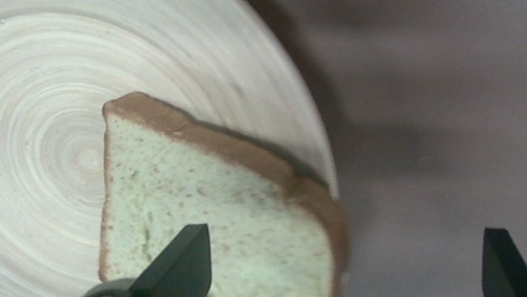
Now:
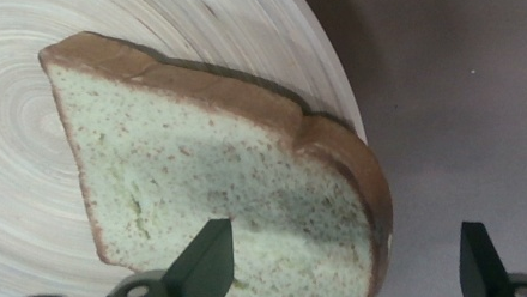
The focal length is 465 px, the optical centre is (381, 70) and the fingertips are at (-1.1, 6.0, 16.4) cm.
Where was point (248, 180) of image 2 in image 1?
[246, 218]
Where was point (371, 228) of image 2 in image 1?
[335, 263]
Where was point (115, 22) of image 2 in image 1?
[163, 88]
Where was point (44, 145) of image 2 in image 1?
[75, 175]
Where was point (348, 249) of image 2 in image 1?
[314, 279]
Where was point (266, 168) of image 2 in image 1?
[263, 210]
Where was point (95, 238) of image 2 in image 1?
[100, 259]
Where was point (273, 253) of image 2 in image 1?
[254, 280]
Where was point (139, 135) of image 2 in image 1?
[167, 176]
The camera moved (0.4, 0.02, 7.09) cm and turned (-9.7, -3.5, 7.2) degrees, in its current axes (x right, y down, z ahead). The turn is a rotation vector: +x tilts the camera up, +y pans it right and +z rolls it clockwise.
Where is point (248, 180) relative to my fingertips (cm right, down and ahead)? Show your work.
Same point in image 1: (246, 218)
Lens distortion: small
Corrected for the turn = (246, 218) rotated by (9.7, 3.5, -7.2) degrees = (295, 147)
Parallax in x = 295 − 248 = 47 px
Pixels from centre = 295 − 381 = -86 px
Depth = (focal length × move right − pixels from centre × move ahead) ÷ parallax = (465 × 0.4 − (-86) × 7.09) ÷ 47 = (186 − (-609.74)) ÷ 47 = 795.74 ÷ 47 = 16.9 cm
Right of the camera = (x − centre x) × depth ÷ focal length = (248 − 381) × 16.9 ÷ 465 = -4.8 cm
Down from the camera = (y − centre y) × depth ÷ focal length = (180 − 70) × 16.9 ÷ 465 = 4.0 cm
From the fingertips = (right, down, depth) − fingertips = (-4.8, 4.0, 16.9) − (-1.1, 6.0, 16.4) = (-3.7, -2.0, 0.5) cm
Between the fingers? no
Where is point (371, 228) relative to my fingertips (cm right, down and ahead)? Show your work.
Same point in image 1: (335, 263)
Lens distortion: small
Corrected for the turn = (335, 263) rotated by (9.7, 3.5, -7.2) degrees = (384, 178)
Parallax in y = 178 − 228 = -50 px
Pixels from centre = 178 − 70 = 108 px
Depth = (focal length × move down − pixels from centre × move ahead) ÷ parallax = (465 × 0.02 − 108 × 7.09) ÷ (-50) = (9.3 − 765.72) ÷ (-50) = -756.42 ÷ (-50) = 15.1 cm
Right of the camera = (x − centre x) × depth ÷ focal length = (371 − 381) × 15.1 ÷ 465 = -0.3 cm
Down from the camera = (y − centre y) × depth ÷ focal length = (228 − 70) × 15.1 ÷ 465 = 5.1 cm
From the fingertips = (right, down, depth) − fingertips = (-0.3, 5.1, 15.1) − (-1.1, 6.0, 16.4) = (0.8, -0.9, -1.3) cm
Between the fingers? yes
